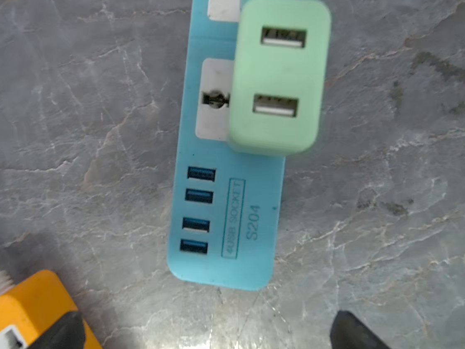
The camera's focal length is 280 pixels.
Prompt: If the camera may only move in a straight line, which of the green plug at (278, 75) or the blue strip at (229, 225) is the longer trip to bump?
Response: the blue strip

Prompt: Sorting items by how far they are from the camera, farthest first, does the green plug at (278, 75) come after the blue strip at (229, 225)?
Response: yes

